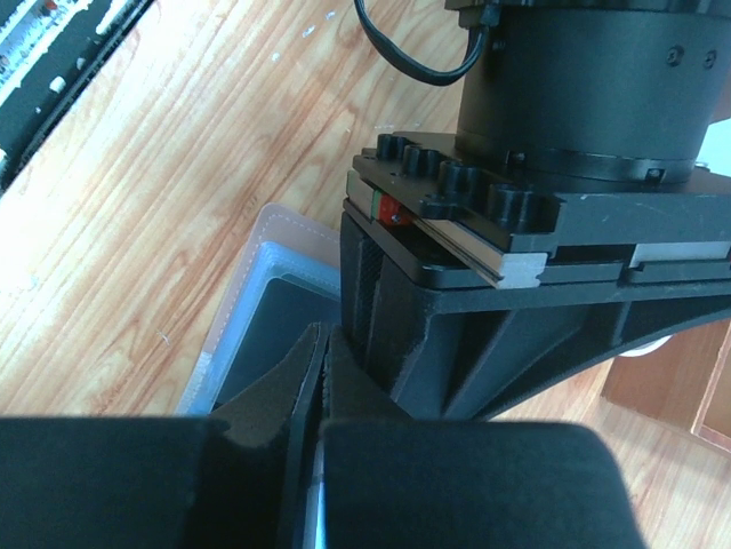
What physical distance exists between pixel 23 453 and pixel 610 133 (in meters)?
0.109

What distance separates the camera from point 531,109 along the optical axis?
0.347ft

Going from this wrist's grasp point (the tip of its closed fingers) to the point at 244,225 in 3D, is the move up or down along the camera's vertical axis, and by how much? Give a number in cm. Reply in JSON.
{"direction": "up", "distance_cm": 3.6}

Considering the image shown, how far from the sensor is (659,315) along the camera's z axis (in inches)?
5.11

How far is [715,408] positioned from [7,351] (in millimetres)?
370

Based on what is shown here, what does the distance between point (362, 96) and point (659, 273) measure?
0.124 m

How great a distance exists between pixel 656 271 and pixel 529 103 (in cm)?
4.8

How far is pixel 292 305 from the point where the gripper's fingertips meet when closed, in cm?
4.3

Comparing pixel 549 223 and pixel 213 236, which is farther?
pixel 213 236

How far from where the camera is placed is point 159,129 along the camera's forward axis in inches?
6.23

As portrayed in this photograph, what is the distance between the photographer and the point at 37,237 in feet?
0.478

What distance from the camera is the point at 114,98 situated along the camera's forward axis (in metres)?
0.151

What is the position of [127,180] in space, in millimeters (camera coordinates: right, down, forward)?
(-78, -31, 156)

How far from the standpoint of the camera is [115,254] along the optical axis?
157mm

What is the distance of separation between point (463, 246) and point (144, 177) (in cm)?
11.4

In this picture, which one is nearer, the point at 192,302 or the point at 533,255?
the point at 533,255

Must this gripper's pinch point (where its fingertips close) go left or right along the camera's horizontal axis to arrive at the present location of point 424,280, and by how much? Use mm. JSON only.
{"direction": "right", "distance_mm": 24}

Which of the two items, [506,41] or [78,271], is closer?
[506,41]

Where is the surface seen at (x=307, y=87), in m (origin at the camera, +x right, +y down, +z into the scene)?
(-0.021, -0.069, 0.180)

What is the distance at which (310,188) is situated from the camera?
0.185 m

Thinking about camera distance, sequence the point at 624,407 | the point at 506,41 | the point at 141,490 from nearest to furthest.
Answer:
the point at 141,490 < the point at 506,41 < the point at 624,407

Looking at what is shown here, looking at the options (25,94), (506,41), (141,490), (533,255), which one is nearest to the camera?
(141,490)

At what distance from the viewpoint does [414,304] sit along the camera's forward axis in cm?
10.3

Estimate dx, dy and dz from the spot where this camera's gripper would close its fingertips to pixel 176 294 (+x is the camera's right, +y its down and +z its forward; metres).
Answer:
(-0.053, -0.012, 0.019)

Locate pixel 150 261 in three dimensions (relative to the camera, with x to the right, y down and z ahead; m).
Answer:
(-0.073, -0.004, 0.162)

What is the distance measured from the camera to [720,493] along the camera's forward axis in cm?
35.4

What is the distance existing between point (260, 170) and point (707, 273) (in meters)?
0.137
